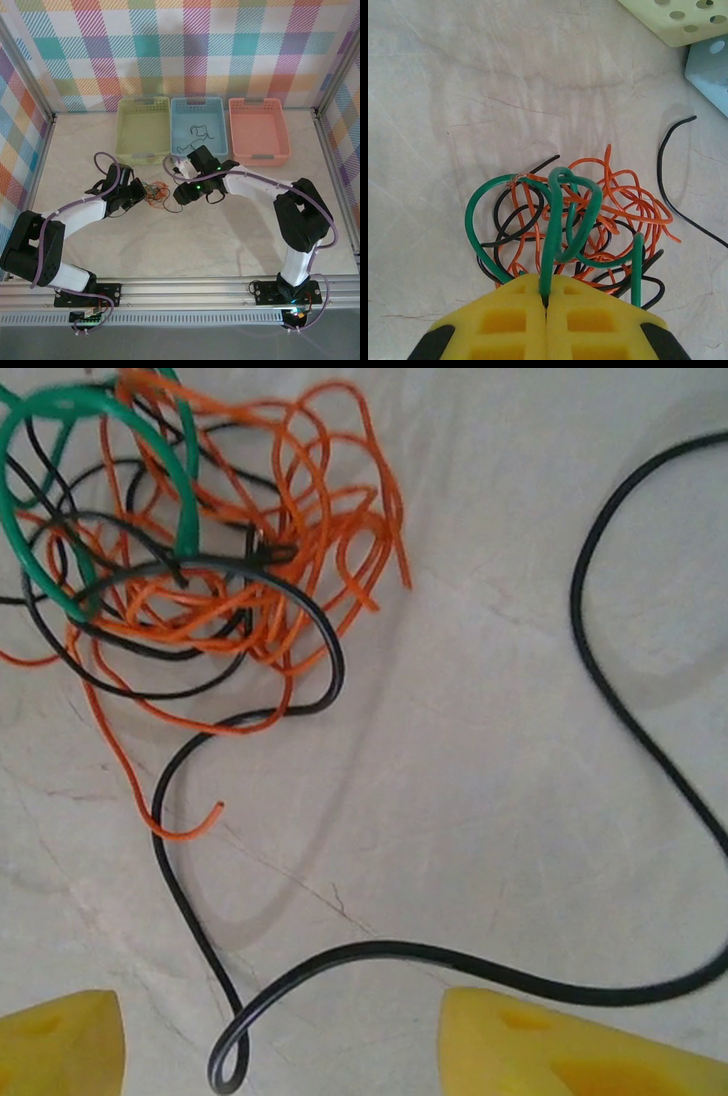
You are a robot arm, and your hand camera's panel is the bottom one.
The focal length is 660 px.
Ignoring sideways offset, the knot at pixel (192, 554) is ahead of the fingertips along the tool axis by 8.1 centimetres.
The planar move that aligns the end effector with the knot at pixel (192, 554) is 1.8 centimetres left and 5.2 centimetres up.
